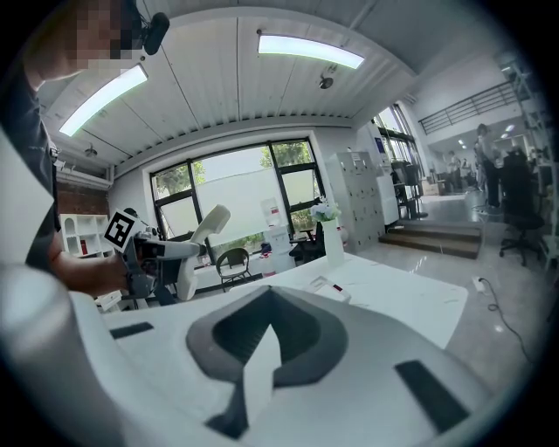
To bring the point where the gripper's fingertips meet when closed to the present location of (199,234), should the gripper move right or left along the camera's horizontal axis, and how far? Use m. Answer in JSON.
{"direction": "left", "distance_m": 0.137}

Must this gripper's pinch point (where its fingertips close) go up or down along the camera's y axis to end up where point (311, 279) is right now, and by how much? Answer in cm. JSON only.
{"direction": "down", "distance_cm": 20.6}

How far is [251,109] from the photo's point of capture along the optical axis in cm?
184.9

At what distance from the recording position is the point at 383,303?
0.960 ft

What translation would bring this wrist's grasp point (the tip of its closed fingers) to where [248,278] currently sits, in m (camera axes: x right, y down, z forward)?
(-0.471, 0.942, 2.162)

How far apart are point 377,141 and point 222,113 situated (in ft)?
13.052

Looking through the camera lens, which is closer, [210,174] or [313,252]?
[313,252]

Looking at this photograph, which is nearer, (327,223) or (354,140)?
(327,223)

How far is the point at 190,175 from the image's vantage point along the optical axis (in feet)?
7.414

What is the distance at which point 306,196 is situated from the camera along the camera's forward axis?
283.7 cm

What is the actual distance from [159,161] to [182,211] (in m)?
1.102

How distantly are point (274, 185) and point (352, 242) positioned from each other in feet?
6.169

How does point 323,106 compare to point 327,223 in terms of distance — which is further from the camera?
point 323,106

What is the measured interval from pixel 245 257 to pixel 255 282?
155.4 centimetres

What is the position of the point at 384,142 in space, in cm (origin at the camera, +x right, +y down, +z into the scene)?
(358.5, -263.3, 317.4)

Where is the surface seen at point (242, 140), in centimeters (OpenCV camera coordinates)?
(-63.3, -160.3, 229.2)

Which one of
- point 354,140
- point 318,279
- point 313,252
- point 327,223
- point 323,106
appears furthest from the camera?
point 354,140

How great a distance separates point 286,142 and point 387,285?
307.8 centimetres

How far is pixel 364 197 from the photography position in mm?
2184

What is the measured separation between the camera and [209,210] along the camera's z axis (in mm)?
2407

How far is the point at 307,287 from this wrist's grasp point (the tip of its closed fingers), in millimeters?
351

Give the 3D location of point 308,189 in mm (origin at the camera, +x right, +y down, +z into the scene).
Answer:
(755, -746, 2849)

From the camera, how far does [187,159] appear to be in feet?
7.340

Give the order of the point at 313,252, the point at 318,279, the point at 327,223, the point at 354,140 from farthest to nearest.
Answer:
the point at 354,140, the point at 313,252, the point at 327,223, the point at 318,279

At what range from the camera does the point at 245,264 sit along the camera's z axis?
2117 mm

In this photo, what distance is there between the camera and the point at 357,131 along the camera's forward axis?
2.703 m

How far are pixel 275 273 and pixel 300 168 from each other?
2.185 meters
